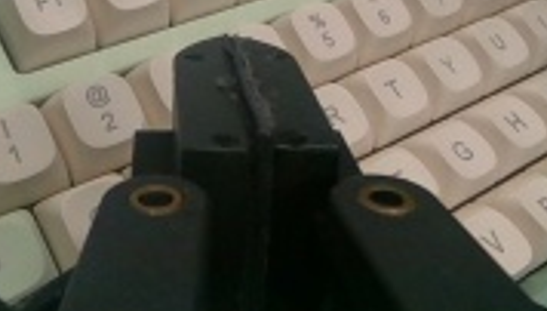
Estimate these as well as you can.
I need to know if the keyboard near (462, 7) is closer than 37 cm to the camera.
Yes

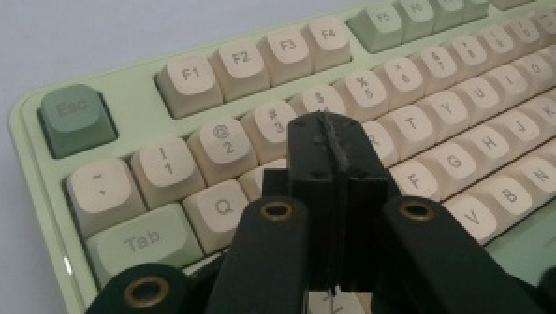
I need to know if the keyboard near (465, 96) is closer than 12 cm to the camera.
No

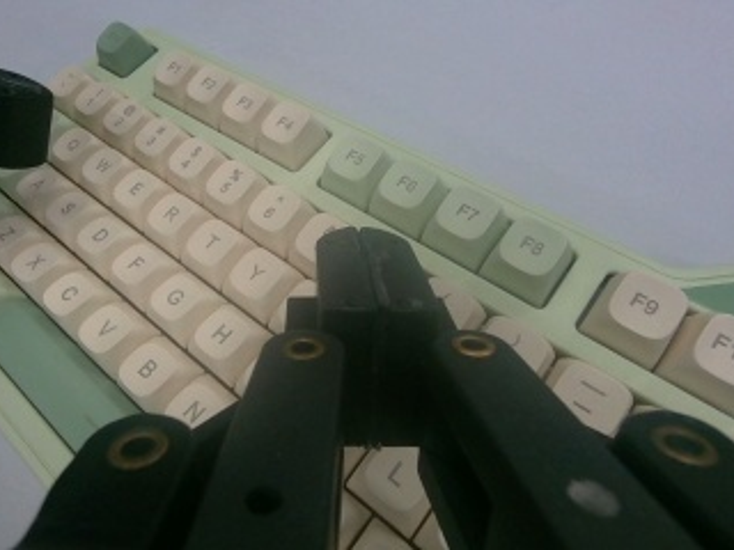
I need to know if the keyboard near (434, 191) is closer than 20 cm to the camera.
Yes

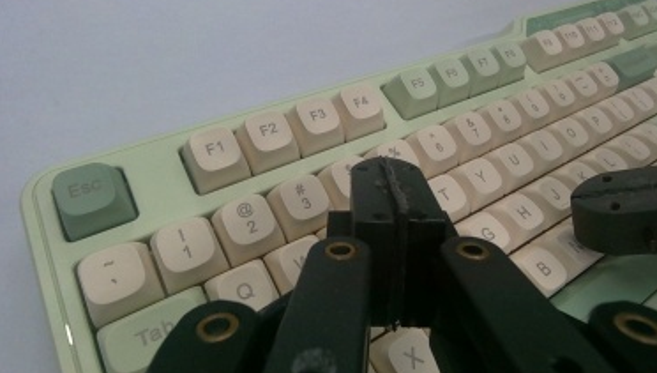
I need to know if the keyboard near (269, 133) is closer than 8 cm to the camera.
No

